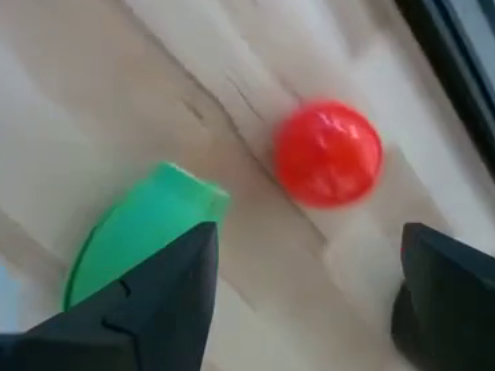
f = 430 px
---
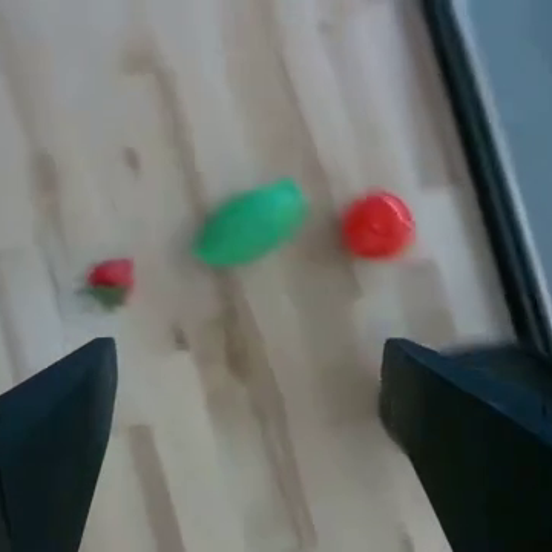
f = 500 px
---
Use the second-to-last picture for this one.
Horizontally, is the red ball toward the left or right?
right
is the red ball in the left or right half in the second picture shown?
right
